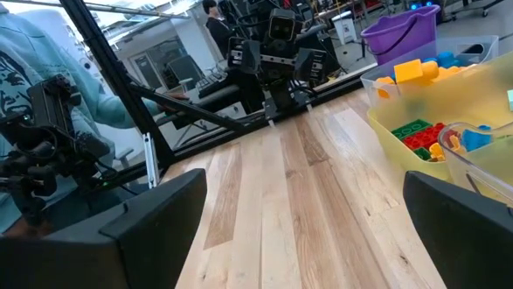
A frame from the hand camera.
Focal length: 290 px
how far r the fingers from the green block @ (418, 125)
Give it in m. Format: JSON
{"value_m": 0.373}
